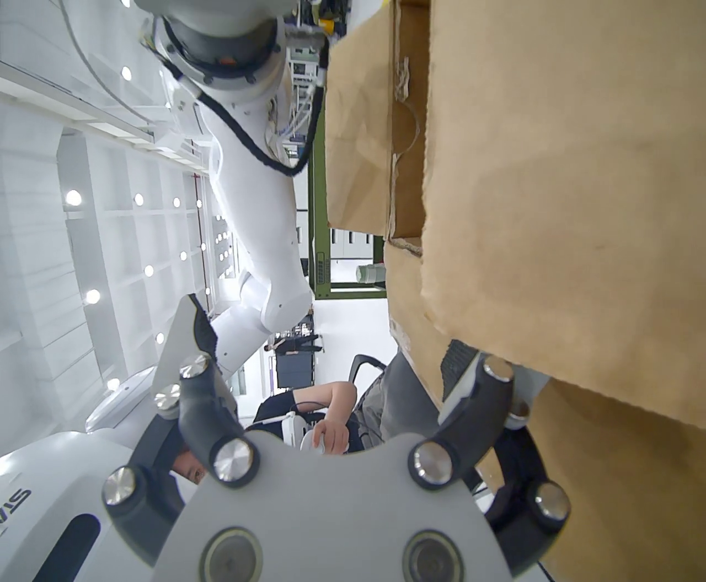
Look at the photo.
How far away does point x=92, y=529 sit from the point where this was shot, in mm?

178 mm

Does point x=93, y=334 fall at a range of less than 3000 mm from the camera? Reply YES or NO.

NO

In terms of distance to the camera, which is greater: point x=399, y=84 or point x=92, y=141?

point x=92, y=141

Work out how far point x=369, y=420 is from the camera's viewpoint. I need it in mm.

785 mm

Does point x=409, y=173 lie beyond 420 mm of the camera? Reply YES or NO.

NO

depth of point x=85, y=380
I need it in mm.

3947 mm

